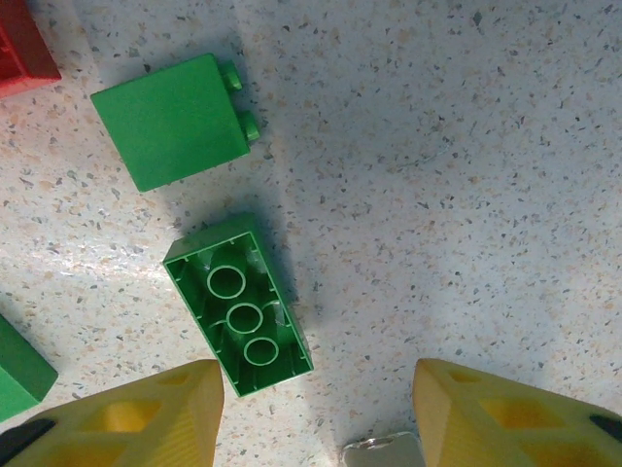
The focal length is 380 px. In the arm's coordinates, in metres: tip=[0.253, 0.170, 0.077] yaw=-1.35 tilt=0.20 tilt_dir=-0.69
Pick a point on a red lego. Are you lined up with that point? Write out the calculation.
Red lego: at (19, 50)
Spot straight below the gripper: (291, 268)
Gap right in the image: about -0.071 m
Gap up in the image: about 0.077 m
Image right, in the arm's axes = (cos(yaw), sin(yaw)) = (cos(-1.35), sin(-1.35)) = (0.219, -0.976)
Image up, in the arm's axes = (-sin(yaw), cos(yaw)) = (0.976, 0.219)
Move = gap right * image right + gap up * image up = -0.071 * (0.219, -0.976) + 0.077 * (0.976, 0.219) = (0.060, 0.086) m
New position = tip + move = (0.253, 0.170) + (0.060, 0.086) = (0.313, 0.256) m
Length of the move = sqrt(0.060^2 + 0.086^2) = 0.105 m
Lined up (within 0.02 m)? 0.105 >= 0.02, so no
